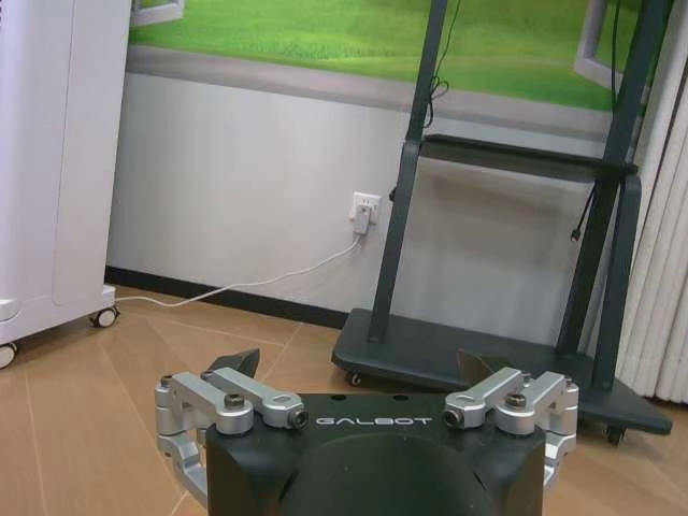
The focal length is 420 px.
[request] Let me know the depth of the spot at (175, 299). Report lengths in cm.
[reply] Somewhere near 135.4 cm.
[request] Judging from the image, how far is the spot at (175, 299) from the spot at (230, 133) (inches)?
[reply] Estimated: 21.9 in.
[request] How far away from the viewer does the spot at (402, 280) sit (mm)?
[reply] Maybe 1304 mm.
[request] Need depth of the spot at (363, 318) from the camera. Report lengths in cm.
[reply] 118.2 cm or so.
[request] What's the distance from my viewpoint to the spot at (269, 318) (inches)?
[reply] About 52.0 in.
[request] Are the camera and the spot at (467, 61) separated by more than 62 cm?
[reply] yes
